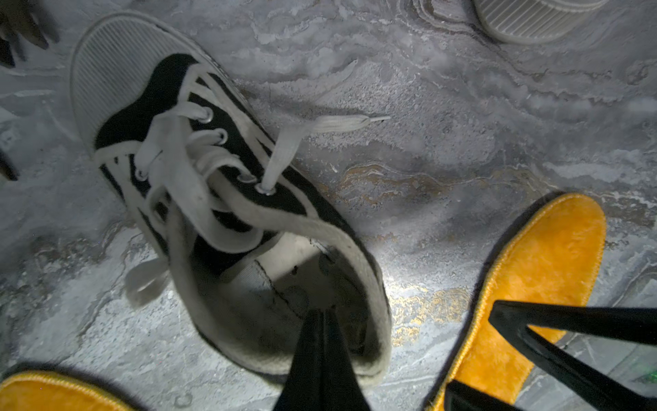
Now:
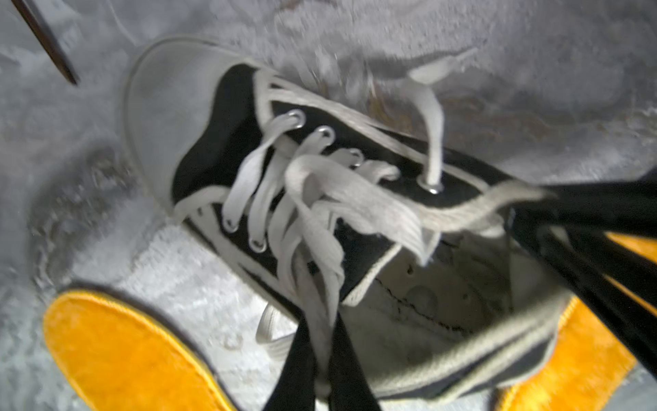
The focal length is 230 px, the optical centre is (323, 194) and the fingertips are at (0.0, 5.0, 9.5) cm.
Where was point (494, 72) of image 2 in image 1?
[392, 143]
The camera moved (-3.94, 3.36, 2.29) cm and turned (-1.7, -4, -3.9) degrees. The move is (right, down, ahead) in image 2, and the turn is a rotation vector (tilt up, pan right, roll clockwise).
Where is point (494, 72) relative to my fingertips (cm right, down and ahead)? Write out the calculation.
Same point in image 1: (392, 143)
Lens distortion: small
With the camera's turn undone = (392, 143) rotated by (1.7, 4, 3.9) degrees = (414, 140)
Disparity in x = 414 - 494 = -80 px
Pixels from centre = 414 - 323 = 91 px
Depth = (focal length · move right - pixels from centre · move ahead) / disparity = (230 · (-3.94) - 91 · 2.29) / (-80) = (-906.2 - 208.39) / (-80) = -1114.59 / (-80) = 13.9 cm
Right of the camera ≈ 10.4 cm
Down from the camera ≈ -6.9 cm
From the fingertips = (right, down, depth) - fingertips = (10.4, -6.9, 13.9) - (0.0, 5.0, 9.5) = (10.4, -11.9, 4.4) cm
Would the fingertips close on that exact spot? no
